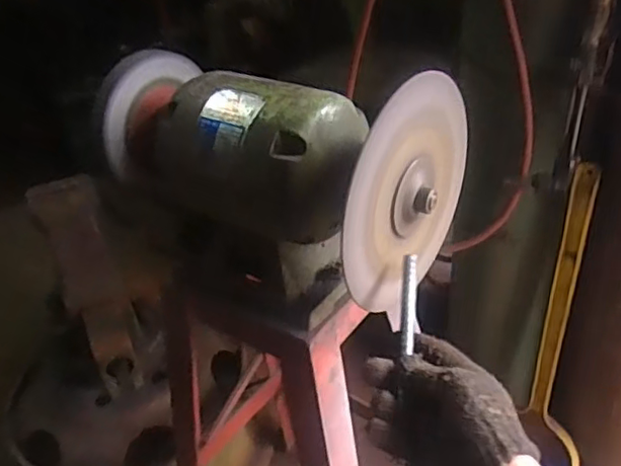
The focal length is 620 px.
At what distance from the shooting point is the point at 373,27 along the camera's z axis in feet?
2.87

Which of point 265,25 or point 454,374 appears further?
point 265,25

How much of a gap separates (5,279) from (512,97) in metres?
1.46

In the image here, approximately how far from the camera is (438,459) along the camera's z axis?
435mm

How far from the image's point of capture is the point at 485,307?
113.7 centimetres

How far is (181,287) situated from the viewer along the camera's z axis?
2.607 ft

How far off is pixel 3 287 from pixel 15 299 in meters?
0.05

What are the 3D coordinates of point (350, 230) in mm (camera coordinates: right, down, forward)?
(32, -2, 506)

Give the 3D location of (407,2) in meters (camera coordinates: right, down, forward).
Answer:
(0.130, -0.308, 0.834)

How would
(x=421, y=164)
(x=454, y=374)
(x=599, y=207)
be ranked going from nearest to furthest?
(x=454, y=374) < (x=421, y=164) < (x=599, y=207)

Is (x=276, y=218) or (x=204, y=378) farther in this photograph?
(x=204, y=378)

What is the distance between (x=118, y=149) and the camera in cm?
71.8

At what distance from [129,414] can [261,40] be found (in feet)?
3.49

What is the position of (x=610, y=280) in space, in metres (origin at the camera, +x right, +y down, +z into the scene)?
(0.490, 0.077, 1.020)

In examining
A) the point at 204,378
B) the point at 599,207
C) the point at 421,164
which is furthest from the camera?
the point at 204,378

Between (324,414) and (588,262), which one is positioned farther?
(588,262)

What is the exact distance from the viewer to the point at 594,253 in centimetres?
103.5

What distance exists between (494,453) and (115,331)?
766 millimetres

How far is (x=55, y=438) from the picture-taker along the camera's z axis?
1.13 m

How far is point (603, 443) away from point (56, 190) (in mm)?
1099

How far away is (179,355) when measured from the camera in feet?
2.76

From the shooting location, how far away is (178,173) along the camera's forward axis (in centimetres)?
69.6

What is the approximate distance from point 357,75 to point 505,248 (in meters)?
0.40
